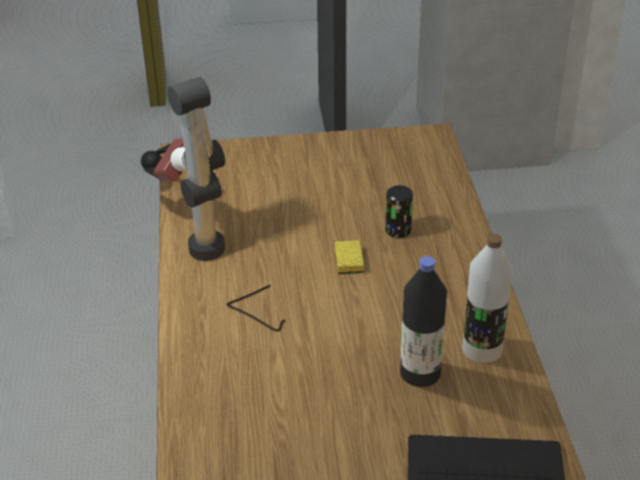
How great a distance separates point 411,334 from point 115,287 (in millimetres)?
1617

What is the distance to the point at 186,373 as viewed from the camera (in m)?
2.361

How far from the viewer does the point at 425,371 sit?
2290 millimetres

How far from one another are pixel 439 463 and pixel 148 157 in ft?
3.738

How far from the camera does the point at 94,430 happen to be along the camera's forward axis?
3113 millimetres

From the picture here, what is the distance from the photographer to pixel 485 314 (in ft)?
7.508

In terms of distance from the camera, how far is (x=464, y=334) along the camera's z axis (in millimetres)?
2375

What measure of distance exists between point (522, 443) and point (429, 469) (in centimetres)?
20.2

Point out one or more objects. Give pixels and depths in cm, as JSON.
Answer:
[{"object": "ball", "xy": [150, 159], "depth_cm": 278.9}, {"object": "sponge", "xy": [349, 257], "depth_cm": 262.3}]

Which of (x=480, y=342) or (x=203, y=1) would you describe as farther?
(x=203, y=1)

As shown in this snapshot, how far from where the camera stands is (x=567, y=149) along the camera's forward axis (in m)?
4.195

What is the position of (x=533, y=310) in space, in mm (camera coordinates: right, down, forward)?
(683, 226, 3488)

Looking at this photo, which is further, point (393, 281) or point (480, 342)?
point (393, 281)

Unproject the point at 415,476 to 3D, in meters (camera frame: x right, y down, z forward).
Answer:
(0.185, 0.459, 2.116)

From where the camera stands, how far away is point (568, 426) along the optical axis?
10.174 ft

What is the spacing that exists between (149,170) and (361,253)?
0.590 meters

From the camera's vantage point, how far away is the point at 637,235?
378.5 centimetres
